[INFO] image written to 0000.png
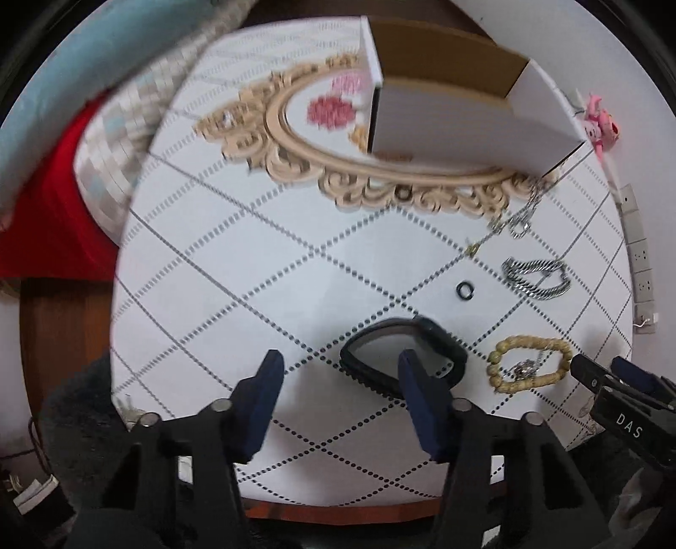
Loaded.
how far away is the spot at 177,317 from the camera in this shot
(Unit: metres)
0.167 metres
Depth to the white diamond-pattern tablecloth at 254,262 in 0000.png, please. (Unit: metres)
0.172 metres
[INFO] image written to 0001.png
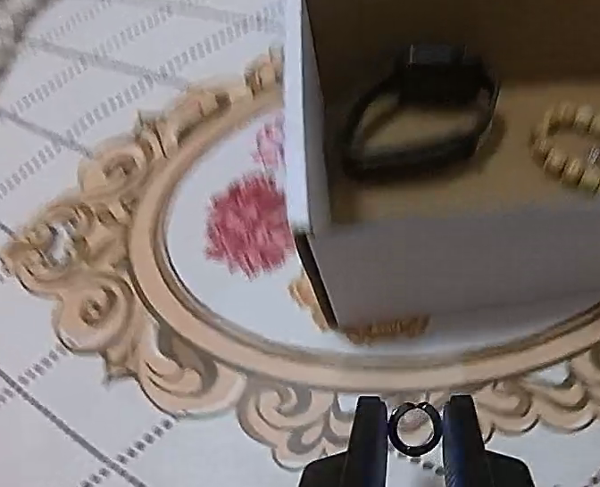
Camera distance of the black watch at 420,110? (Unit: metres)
0.244 metres
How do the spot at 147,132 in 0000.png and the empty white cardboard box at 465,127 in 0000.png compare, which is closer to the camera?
the empty white cardboard box at 465,127 in 0000.png
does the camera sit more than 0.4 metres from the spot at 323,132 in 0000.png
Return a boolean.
false
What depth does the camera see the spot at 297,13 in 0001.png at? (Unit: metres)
0.188 metres
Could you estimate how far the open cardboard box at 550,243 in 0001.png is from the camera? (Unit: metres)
0.153 metres
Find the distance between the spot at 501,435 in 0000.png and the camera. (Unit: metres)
0.062 metres
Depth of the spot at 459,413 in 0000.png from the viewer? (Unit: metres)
0.071 metres
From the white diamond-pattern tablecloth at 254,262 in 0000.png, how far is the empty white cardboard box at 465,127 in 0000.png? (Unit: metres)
0.176 metres
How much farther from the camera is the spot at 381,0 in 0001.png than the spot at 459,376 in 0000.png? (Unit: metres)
0.058 metres
